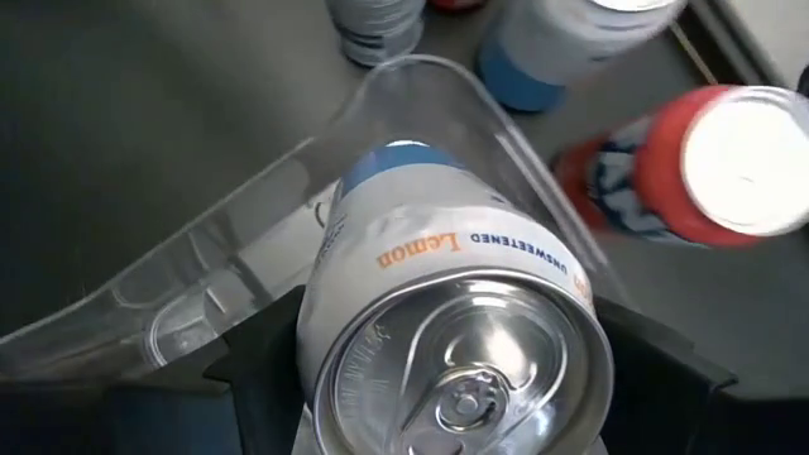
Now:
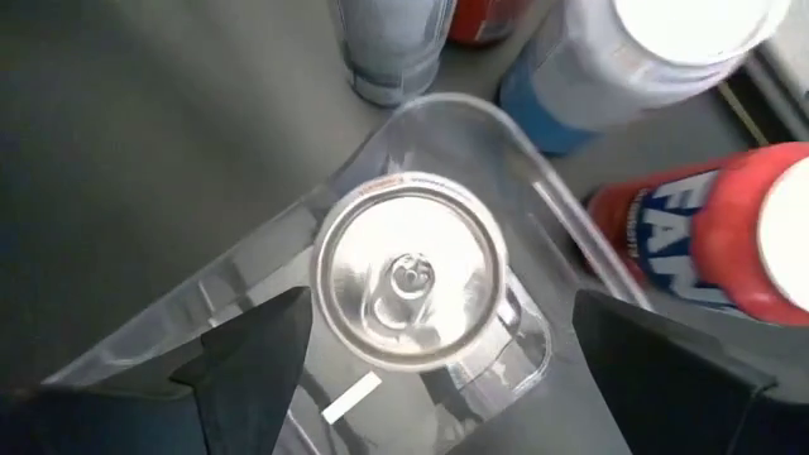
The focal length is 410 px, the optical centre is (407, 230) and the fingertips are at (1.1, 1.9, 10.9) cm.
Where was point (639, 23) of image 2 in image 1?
out of view
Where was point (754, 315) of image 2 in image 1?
[687, 240]
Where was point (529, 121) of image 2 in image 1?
[501, 80]
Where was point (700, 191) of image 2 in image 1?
[638, 135]
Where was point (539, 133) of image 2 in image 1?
[512, 91]
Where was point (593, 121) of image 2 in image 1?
[557, 75]
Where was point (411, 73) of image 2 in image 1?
[391, 35]
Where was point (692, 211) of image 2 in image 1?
[632, 152]
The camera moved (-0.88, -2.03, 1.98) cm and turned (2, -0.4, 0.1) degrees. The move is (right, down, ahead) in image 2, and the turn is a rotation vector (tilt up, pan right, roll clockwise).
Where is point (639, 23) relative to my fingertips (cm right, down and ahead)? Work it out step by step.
In image 1: out of view, so can't triangulate
Estimated depth ≈ 12.6 cm
Right of the camera = (x - centre x) · depth / focal length = (639 - 407) · 12.6 / 410 = 7.1 cm
Down from the camera = (y - centre y) · depth / focal length = (23 - 230) · 12.6 / 410 = -6.4 cm
Offset = (right, down, depth) - fingertips = (7.1, -6.4, 12.6) - (1.1, 1.9, 10.9) = (6.0, -8.3, 1.7) cm
Between the fingers? no
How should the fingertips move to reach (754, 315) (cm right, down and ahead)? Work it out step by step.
In image 1: (687, 240)
Lens distortion: small
Without the rotation = (687, 240) rotated by (-2, 0.4, -0.1) degrees = (692, 254)
Shift in x = 692 - 754 = -62 px
Pixels from centre = 692 - 407 = 285 px
Depth = (focal length · move right - pixels from centre · move ahead) / shift = (410 · (-0.88) - 285 · 1.98) / (-62) = (-360.8 - 564.3) / (-62) = -925.1 / (-62) = 14.9 cm
Right of the camera ≈ 12.8 cm
Down from the camera ≈ 3.1 cm
Offset = (right, down, depth) - fingertips = (12.8, 3.1, 14.9) - (1.1, 1.9, 10.9) = (11.7, 1.2, 4.0) cm
Between the fingers? no
